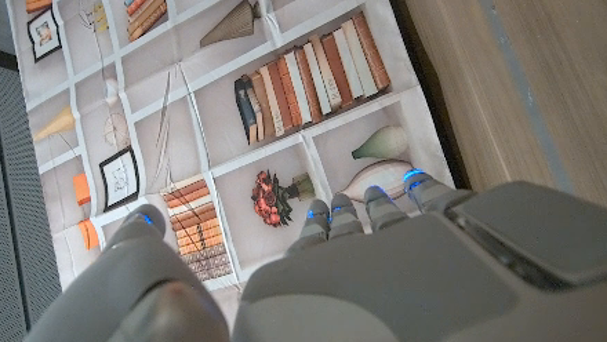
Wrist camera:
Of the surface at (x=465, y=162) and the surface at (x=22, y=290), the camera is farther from the surface at (x=22, y=290).
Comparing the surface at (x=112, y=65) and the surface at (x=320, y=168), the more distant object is the surface at (x=112, y=65).
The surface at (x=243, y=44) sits 56.1 centimetres from the camera.
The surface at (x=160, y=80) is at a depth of 59.7 centimetres.
